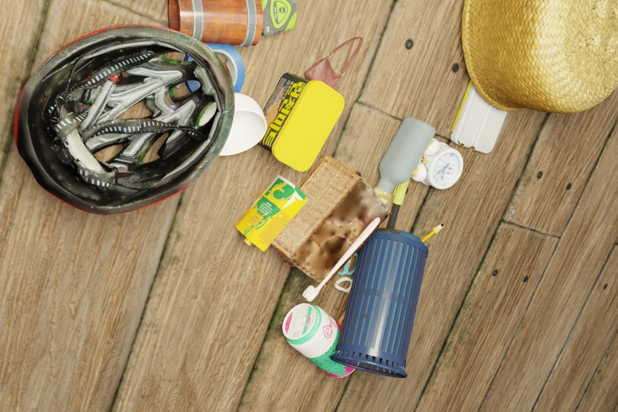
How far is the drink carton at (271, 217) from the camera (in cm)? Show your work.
Edge pixels: (295, 185), (245, 243)
True size parallel to the image plane ~ 12.7 cm
Size in pixels = sqrt((295 - 245)**2 + (243 - 185)**2) = 77 px
Focal length ~ 600 px
Depth = focal length * true size / size in pixels = 600 * 12.7 / 77 = 99.0 cm
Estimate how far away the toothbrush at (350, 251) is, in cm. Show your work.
Edge pixels: (380, 220), (305, 298)
True size parallel to the image plane ~ 18.1 cm
Size in pixels = sqrt((380 - 305)**2 + (298 - 220)**2) = 108 px
Depth = focal length * true size / size in pixels = 600 * 18.1 / 108 = 100.6 cm
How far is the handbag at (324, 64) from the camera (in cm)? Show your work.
Edge pixels: (360, 36), (327, 85)
True size parallel to the image plane ~ 9.6 cm
Size in pixels = sqrt((360 - 327)**2 + (85 - 36)**2) = 59 px
Depth = focal length * true size / size in pixels = 600 * 9.6 / 59 = 97.6 cm
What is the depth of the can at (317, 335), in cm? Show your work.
Edge pixels: (284, 317), (353, 369)
True size parallel to the image plane ~ 16.7 cm
Size in pixels = sqrt((353 - 284)**2 + (369 - 317)**2) = 86 px
Depth = focal length * true size / size in pixels = 600 * 16.7 / 86 = 116.5 cm
